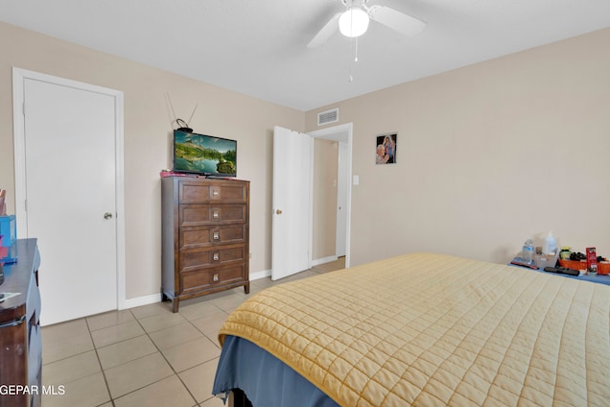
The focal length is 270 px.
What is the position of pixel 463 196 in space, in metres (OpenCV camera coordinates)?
(1.53, -0.07, 2.58)

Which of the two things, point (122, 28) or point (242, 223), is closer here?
point (122, 28)

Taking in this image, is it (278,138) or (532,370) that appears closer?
(532,370)

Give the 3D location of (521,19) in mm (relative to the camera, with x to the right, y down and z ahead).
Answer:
(1505, -1280, 1869)

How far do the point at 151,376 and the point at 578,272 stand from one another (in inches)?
116

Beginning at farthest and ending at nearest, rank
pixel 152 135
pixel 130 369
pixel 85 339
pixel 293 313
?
pixel 152 135 > pixel 85 339 > pixel 130 369 > pixel 293 313

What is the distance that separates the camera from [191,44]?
7.48 ft

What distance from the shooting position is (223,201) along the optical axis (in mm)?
2878

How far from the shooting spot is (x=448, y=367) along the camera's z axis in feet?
2.39

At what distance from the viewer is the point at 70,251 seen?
2377mm

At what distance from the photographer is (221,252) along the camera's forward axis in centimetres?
289

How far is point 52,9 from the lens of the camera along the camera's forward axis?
1.86m

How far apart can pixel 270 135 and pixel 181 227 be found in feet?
5.96

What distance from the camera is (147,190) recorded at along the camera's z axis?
2745mm

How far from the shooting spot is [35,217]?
2207 mm

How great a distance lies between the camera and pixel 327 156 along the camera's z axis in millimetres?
4529

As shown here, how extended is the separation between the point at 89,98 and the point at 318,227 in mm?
3253

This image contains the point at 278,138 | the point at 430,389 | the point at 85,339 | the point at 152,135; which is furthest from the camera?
the point at 278,138

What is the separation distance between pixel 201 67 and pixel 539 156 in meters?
3.15

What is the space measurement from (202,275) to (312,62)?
2.37 metres

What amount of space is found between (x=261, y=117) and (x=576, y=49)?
311 cm

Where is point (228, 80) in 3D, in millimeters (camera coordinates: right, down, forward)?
(-856, -1381, 3001)

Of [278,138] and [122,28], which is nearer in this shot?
[122,28]
